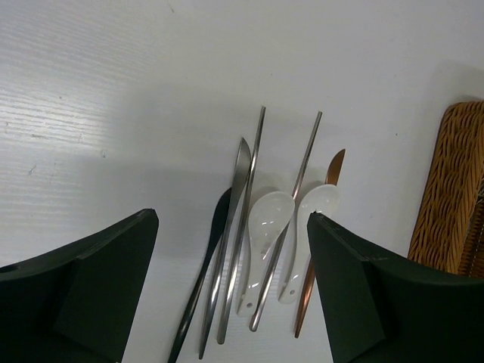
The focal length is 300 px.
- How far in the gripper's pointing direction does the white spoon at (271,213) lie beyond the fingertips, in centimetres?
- About 7.1 centimetres.
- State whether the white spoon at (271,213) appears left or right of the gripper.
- Right.
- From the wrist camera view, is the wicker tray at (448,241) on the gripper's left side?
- No.
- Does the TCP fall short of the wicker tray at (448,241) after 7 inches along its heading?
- No.
